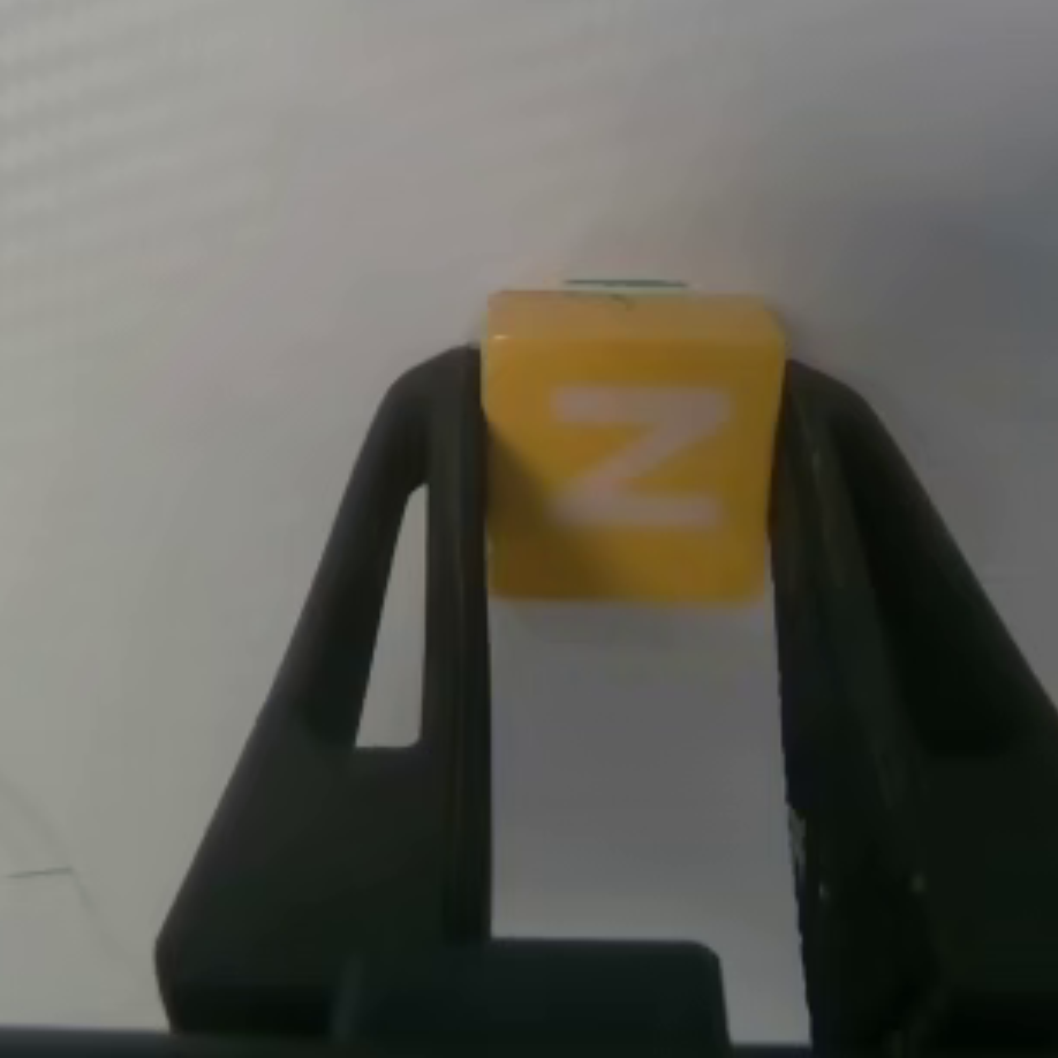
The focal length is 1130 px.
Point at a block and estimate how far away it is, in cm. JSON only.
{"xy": [630, 378], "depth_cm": 11.1}
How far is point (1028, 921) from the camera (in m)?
0.067
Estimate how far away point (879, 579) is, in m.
0.098
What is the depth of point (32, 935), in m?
0.158
